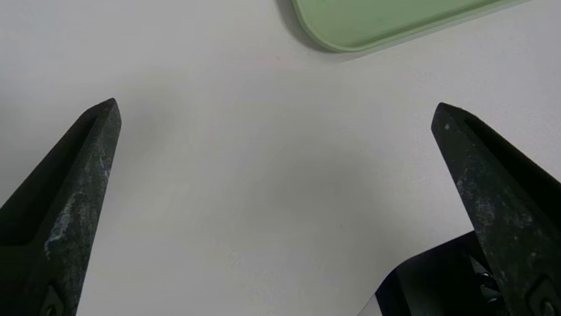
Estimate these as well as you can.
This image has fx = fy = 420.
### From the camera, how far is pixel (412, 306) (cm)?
42.9 cm, roughly.

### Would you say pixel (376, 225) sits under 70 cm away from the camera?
yes

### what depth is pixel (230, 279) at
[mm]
Pixel (230, 279) sits about 262 mm away.

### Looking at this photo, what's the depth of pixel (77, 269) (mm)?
Pixel (77, 269) sits about 90 mm away.

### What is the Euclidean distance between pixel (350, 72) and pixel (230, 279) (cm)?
Approximately 15.3 cm.

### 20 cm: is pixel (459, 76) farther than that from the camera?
yes

